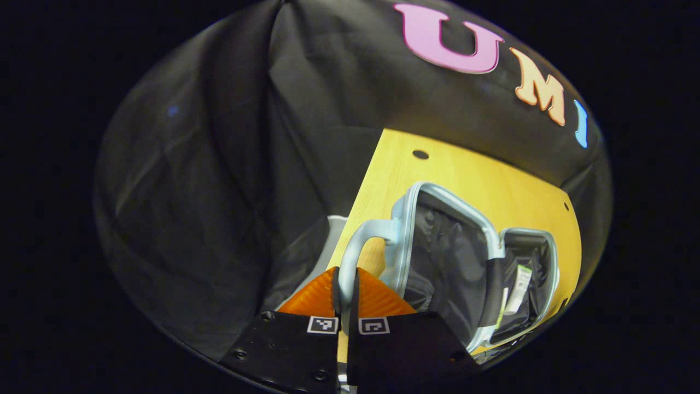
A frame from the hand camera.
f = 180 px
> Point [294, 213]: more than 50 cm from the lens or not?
Yes.
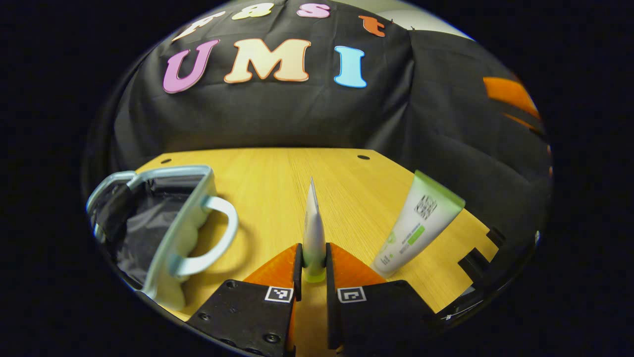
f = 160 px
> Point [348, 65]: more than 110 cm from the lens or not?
No.
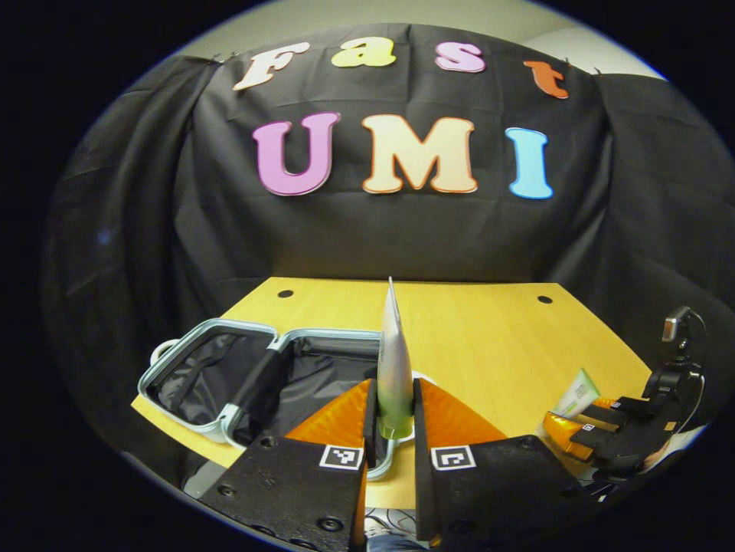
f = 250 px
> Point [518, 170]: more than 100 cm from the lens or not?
No.
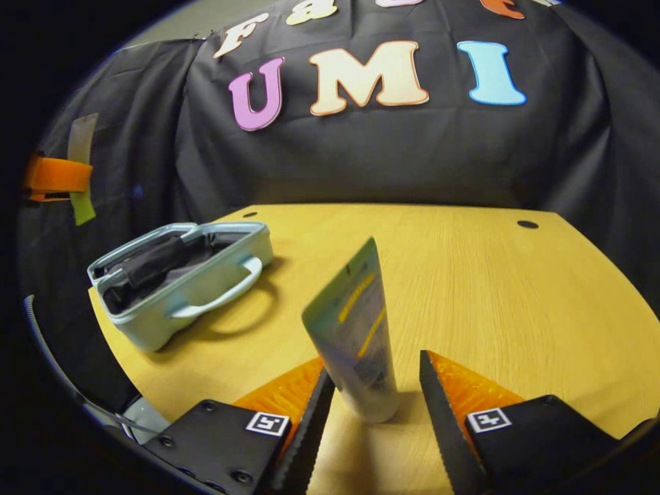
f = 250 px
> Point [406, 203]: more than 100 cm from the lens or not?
No.
